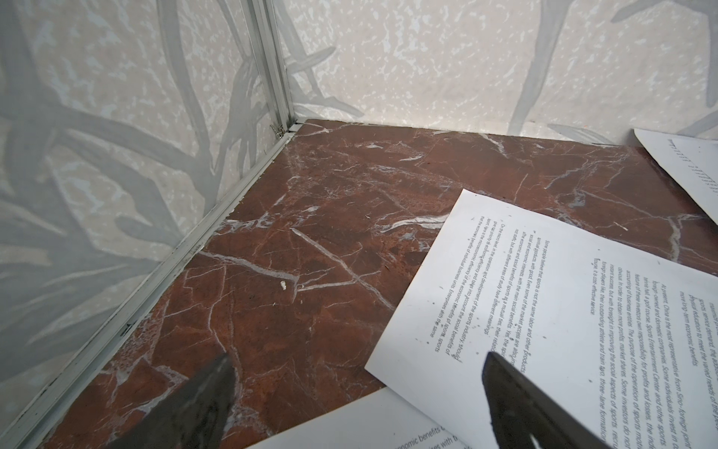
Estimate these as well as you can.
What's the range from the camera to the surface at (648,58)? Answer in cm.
roughly 30.4 cm

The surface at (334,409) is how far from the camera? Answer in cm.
roughly 15.4 cm

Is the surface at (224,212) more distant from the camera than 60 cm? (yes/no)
no

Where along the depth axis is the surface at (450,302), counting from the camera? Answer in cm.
roughly 19.7 cm

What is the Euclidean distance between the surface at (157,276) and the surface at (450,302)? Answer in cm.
roughly 28.9 cm

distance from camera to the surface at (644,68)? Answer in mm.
roughly 309 mm

